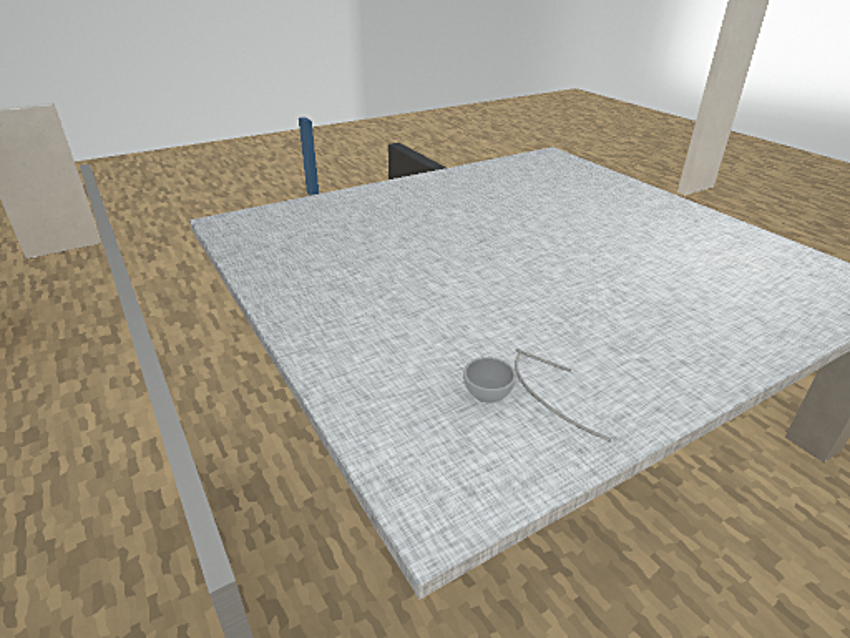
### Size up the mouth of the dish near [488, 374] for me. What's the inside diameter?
approx. 7 centimeters

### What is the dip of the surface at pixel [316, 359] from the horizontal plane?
approx. 0 degrees

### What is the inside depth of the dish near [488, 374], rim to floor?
approx. 3 centimeters

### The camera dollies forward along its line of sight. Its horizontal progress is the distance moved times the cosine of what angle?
approx. 34 degrees

